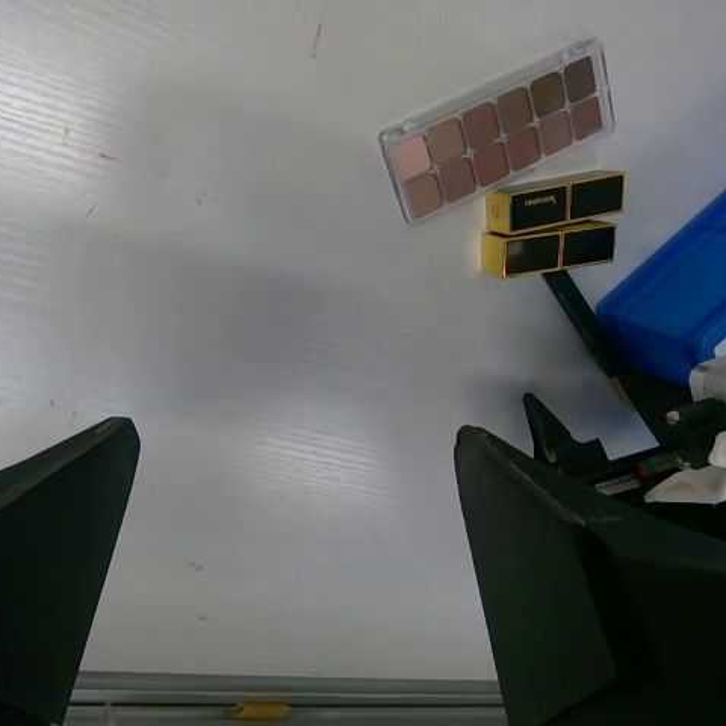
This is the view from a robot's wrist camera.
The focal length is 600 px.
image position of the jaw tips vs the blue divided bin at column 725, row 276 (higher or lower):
lower
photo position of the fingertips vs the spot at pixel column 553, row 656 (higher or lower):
higher
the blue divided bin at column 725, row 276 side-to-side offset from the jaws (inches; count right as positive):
9
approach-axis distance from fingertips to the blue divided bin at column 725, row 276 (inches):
7
